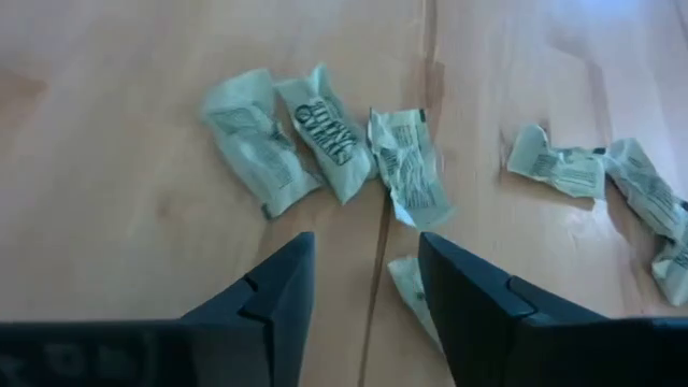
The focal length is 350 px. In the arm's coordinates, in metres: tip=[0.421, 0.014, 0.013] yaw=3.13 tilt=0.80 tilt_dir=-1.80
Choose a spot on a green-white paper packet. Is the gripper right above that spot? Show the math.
Green-white paper packet: at (238, 111)
Spot straight below the gripper: (355, 266)
Offset right in the image: about -0.049 m
Offset up in the image: about 0.055 m
Image right, in the arm's axes = (cos(yaw), sin(yaw)) = (cos(3.13), sin(3.13)) = (-1.000, 0.012)
Image up, in the arm's axes = (-sin(yaw), cos(yaw)) = (-0.012, -1.000)
Move = offset right * image right + offset up * image up = -0.049 * (-1.000, 0.012) + 0.055 * (-0.012, -1.000) = (0.048, -0.056) m
Target = tip + move = (0.421, 0.014) + (0.048, -0.056) = (0.469, -0.042) m
Distance to move = sqrt(0.048^2 + (-0.056)^2) = 0.074 m
Lined up (within 0.02 m)? 0.074 >= 0.02, so no
